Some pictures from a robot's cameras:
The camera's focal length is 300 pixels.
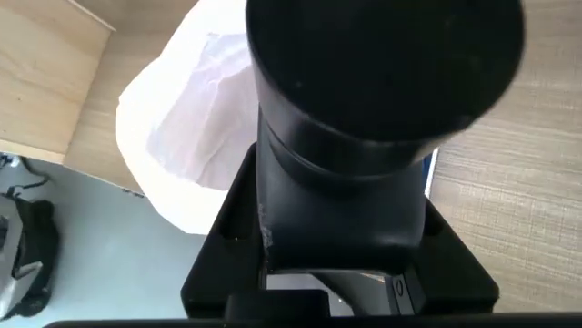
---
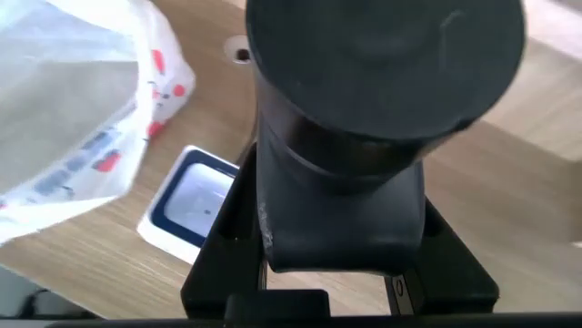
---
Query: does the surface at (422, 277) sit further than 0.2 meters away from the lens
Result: No.
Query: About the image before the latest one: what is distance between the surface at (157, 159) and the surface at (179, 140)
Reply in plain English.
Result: Somewhere around 0.048 meters.
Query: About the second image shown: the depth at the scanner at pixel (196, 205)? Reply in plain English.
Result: Depth: 0.337 meters.
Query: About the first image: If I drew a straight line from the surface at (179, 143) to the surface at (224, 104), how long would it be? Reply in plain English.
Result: They're about 0.094 meters apart.
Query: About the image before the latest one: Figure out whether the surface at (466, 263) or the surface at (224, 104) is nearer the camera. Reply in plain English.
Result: The surface at (466, 263) is closer to the camera.
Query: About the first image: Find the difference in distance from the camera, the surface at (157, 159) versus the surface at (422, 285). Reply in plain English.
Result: 0.359 meters.
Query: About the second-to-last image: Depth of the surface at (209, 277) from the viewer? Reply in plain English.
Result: 0.074 meters from the camera.
